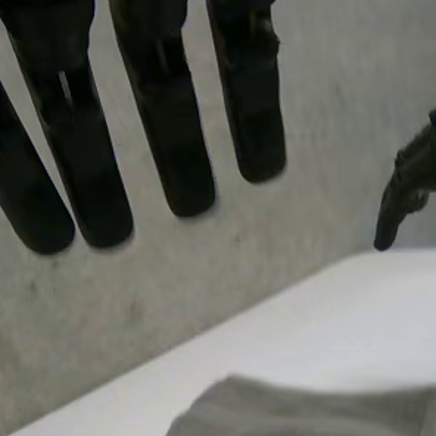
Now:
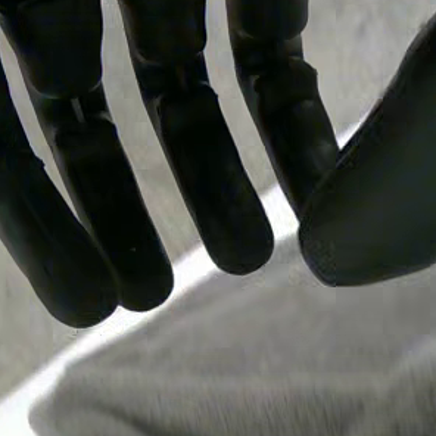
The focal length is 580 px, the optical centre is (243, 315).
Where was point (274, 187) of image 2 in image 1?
[121, 377]
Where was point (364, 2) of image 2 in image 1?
[244, 216]
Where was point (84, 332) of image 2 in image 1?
out of view
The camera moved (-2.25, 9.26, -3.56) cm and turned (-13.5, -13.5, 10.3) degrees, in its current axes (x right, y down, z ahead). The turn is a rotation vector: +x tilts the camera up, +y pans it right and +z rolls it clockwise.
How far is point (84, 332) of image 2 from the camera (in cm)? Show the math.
Match in image 1: out of view, so can't triangulate
Depth by eye: about 74.2 cm
